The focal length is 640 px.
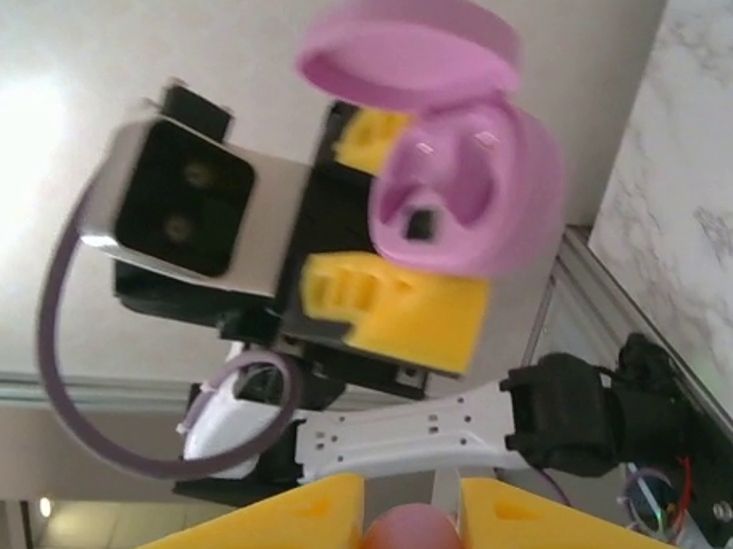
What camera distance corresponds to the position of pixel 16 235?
721mm

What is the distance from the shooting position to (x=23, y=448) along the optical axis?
1.725m

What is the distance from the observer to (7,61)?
0.628 meters

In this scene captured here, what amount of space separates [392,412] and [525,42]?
1.353 ft

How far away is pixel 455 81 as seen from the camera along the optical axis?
0.146m

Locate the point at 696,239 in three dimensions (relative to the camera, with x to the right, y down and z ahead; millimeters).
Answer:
(282, -30, 522)

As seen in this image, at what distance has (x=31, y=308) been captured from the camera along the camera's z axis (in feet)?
2.519

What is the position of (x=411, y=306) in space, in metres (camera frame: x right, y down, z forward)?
(0.011, 0.008, 0.155)

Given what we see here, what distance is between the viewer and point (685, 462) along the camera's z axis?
0.491m

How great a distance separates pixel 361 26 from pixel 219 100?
57.8cm

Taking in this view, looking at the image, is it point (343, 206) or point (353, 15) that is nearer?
point (353, 15)

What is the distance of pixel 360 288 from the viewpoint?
0.173 m

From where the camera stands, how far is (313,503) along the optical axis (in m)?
0.081

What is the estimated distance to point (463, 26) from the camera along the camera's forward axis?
0.115m

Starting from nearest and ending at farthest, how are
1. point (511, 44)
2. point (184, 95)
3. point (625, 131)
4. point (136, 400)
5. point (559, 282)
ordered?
point (511, 44) < point (184, 95) < point (625, 131) < point (559, 282) < point (136, 400)

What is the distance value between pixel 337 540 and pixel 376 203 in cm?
10.9

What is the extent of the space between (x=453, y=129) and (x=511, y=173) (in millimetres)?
26

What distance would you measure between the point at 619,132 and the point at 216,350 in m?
0.570

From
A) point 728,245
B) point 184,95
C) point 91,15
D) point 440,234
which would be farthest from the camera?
point 91,15

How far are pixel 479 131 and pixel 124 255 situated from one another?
0.114 m

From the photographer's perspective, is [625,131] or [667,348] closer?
[667,348]

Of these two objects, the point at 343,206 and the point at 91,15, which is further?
the point at 91,15

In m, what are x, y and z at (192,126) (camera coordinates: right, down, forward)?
(-0.056, -0.048, 0.208)
